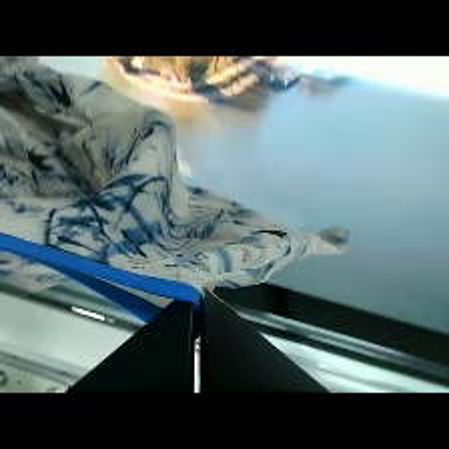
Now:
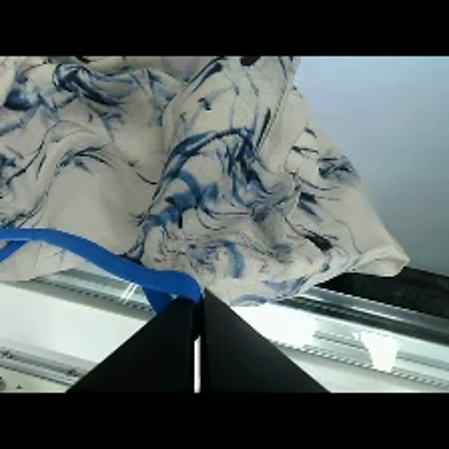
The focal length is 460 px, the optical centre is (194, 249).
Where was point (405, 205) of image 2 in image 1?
[321, 263]
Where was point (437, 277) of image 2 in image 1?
[346, 318]
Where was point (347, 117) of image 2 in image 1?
[282, 202]
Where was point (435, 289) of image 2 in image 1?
[345, 327]
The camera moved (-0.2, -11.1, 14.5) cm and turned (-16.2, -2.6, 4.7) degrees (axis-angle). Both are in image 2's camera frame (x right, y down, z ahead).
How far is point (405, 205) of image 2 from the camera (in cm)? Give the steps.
Same point in image 1: (321, 263)
Lens distortion: small
Without the rotation = (321, 263) rotated by (16.2, 2.6, -4.7) degrees = (344, 118)
Parallax in y = 118 − 205 = -87 px
Pixels from centre = 118 − 249 = -131 px
Depth = (focal length × move down − pixels from centre × move ahead) ÷ parallax = (460 × (-11.1) − (-131) × 14.5) ÷ (-87) = (-5106 − (-1899.5)) ÷ (-87) = -3206.5 ÷ (-87) = 36.9 cm
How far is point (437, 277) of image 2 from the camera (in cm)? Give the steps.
Same point in image 1: (346, 318)
Lens distortion: small
Without the rotation = (346, 318) rotated by (16.2, 2.6, -4.7) degrees = (370, 173)
Parallax in y = 173 − 277 = -104 px
Pixels from centre = 173 − 249 = -76 px
Depth = (focal length × move down − pixels from centre × move ahead) ÷ parallax = (460 × (-11.1) − (-76) × 14.5) ÷ (-104) = (-5106 − (-1102)) ÷ (-104) = -4004 ÷ (-104) = 38.5 cm
